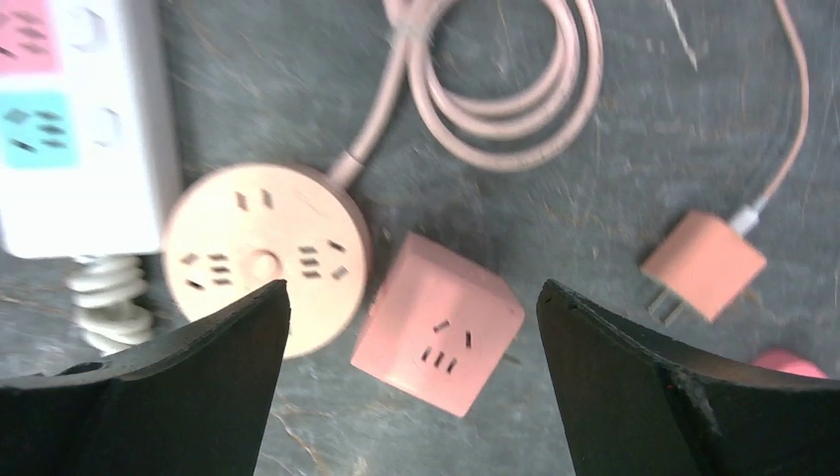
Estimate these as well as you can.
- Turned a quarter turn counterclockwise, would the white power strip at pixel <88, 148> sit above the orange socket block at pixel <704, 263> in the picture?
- no
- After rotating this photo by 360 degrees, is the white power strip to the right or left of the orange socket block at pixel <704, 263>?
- left
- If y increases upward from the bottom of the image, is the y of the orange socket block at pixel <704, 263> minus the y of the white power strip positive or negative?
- negative
